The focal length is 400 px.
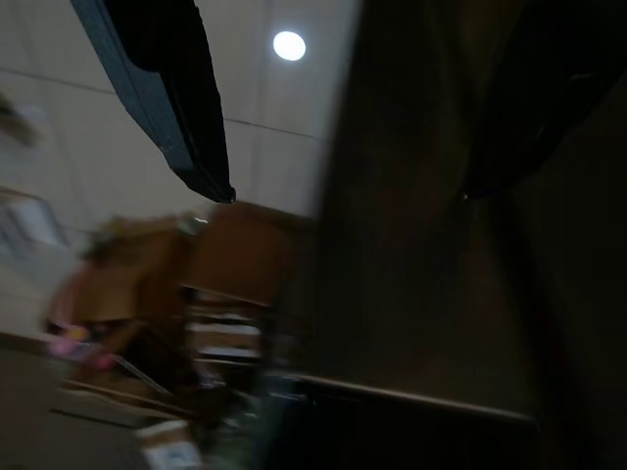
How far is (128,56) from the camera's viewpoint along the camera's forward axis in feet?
0.215

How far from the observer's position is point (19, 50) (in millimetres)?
847

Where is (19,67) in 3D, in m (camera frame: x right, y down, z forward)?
(-0.606, -0.336, 0.861)

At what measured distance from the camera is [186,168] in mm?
86

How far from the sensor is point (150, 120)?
0.250 ft

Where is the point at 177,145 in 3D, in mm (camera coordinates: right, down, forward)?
(-27, -17, 80)

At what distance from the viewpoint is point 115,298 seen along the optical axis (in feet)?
3.200

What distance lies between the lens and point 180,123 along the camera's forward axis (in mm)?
77

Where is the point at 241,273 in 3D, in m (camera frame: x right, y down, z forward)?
(-0.157, 0.094, 0.893)

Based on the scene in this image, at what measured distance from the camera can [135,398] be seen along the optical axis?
3.077 feet

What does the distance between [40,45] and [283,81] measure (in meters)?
0.490

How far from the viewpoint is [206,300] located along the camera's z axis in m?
0.882

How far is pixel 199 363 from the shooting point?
931mm
